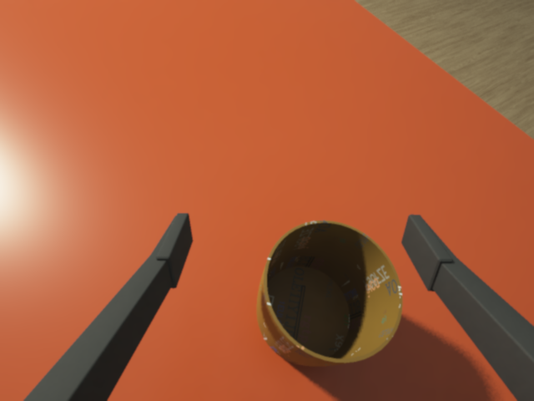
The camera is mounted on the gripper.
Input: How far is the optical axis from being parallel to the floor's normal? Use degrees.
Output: 32 degrees
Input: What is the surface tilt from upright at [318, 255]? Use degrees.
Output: 3 degrees
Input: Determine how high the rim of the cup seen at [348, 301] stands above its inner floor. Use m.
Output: 0.058 m
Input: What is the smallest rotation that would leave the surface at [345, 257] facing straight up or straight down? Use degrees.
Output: 88 degrees
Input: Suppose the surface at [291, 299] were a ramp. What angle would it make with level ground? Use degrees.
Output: 0 degrees
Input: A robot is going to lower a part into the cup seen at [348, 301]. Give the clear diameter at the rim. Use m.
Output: 0.061 m
